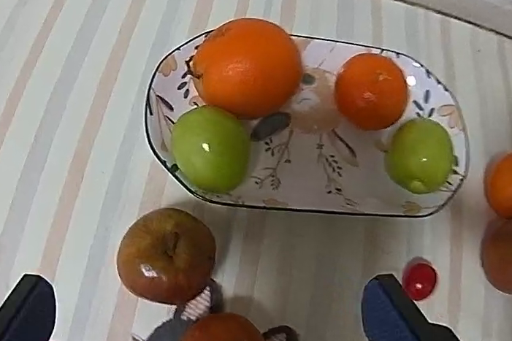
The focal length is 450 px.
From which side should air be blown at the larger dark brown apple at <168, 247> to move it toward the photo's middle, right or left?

left

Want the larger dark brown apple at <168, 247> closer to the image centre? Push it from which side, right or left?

left

